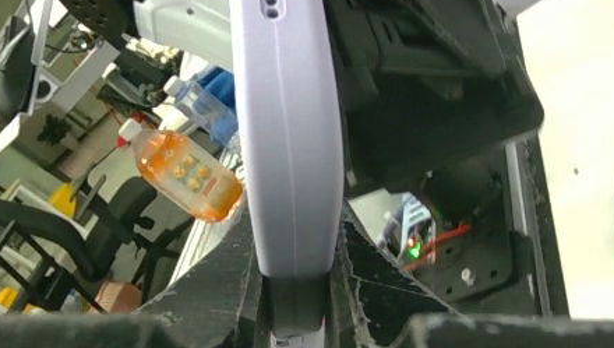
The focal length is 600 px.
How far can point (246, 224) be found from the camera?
0.12 m

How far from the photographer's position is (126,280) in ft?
10.45

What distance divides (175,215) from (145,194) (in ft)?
1.17

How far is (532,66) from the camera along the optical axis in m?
0.60

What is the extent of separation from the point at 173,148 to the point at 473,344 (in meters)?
0.85

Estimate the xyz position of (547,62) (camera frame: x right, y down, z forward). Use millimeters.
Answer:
(234, -109, 579)

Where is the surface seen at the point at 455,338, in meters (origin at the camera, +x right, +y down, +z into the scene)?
(0.008, 0.009, 0.035)

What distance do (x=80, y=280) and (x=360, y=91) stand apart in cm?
299.3

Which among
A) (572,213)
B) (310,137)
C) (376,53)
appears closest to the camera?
(310,137)

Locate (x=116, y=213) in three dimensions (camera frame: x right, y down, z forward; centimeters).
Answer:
(-92.5, 18.6, 294.4)

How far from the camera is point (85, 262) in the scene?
288.1 centimetres

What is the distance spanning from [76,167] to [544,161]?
444.2 centimetres

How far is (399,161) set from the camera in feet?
0.84

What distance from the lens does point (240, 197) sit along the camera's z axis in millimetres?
915

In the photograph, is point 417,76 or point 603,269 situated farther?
point 603,269

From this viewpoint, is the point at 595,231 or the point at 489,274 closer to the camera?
the point at 595,231

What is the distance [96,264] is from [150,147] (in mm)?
2250

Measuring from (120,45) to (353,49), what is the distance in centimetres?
33.8

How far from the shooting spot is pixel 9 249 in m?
2.87

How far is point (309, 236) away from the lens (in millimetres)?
94

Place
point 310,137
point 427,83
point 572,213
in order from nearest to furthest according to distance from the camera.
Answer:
point 310,137 → point 427,83 → point 572,213

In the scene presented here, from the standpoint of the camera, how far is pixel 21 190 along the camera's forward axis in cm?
414.1

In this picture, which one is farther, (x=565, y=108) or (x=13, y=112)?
(x=13, y=112)
